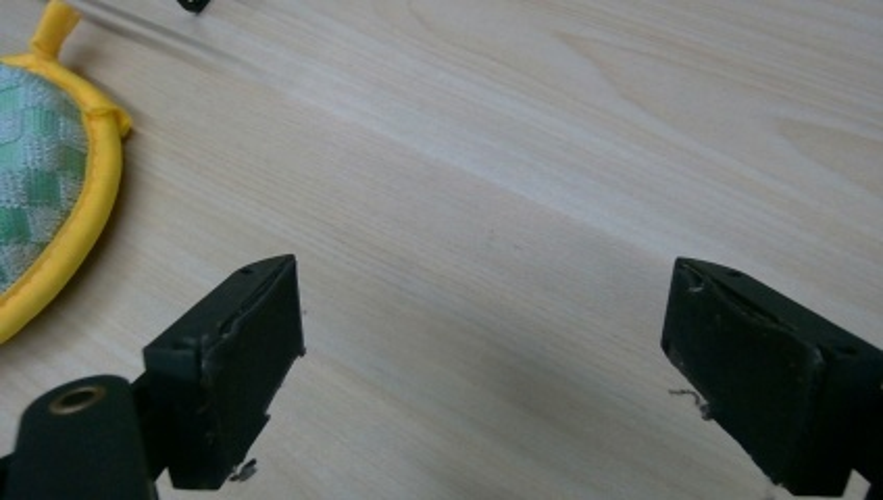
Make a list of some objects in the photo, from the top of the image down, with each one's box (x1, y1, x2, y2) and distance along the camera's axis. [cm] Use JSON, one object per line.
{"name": "small black object", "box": [0, 256, 304, 500], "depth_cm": 7.4}
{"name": "small black object", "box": [662, 258, 883, 496], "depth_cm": 7.4}
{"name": "small black object", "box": [229, 458, 258, 481], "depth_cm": 14.3}

